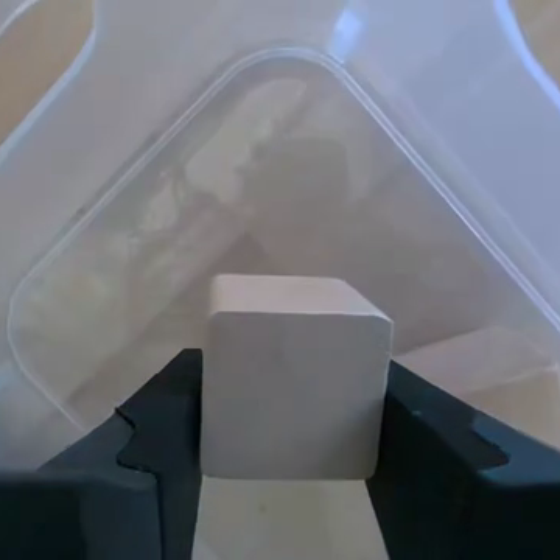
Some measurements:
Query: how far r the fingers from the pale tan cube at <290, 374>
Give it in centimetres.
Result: 3.3 centimetres
